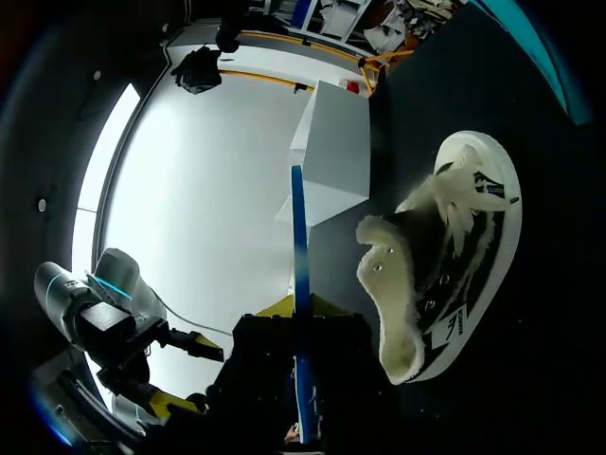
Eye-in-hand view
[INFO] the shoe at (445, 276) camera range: 10cm
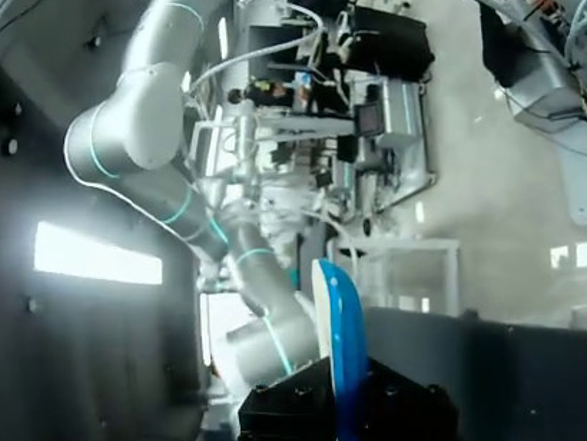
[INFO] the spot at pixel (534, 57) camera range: 54cm
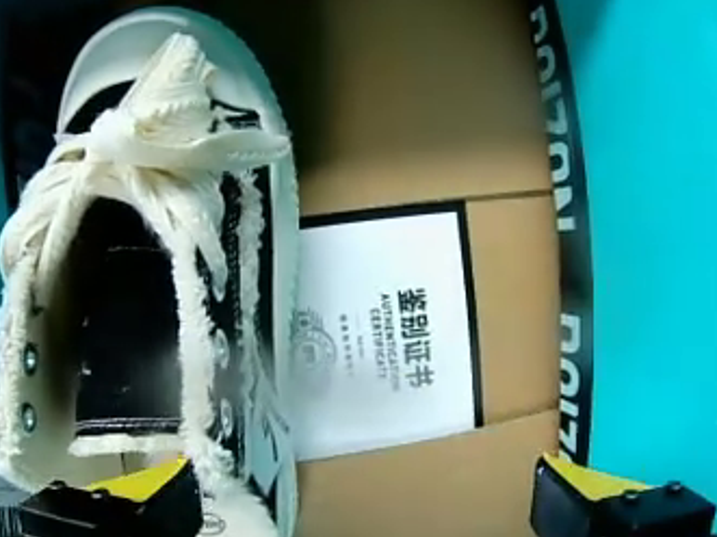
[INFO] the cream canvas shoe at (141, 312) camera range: 13cm
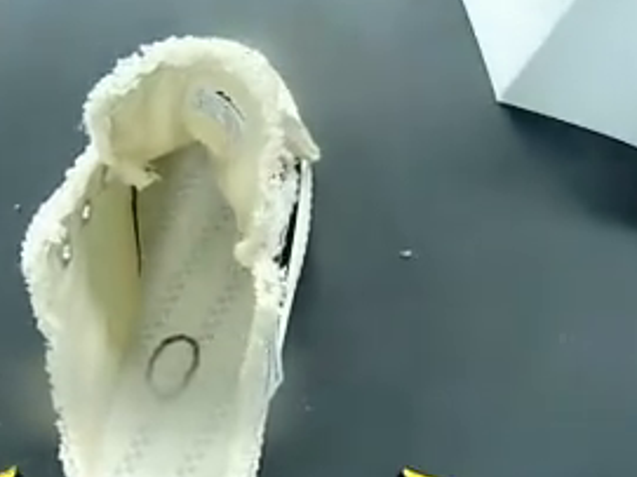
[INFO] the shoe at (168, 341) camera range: 22cm
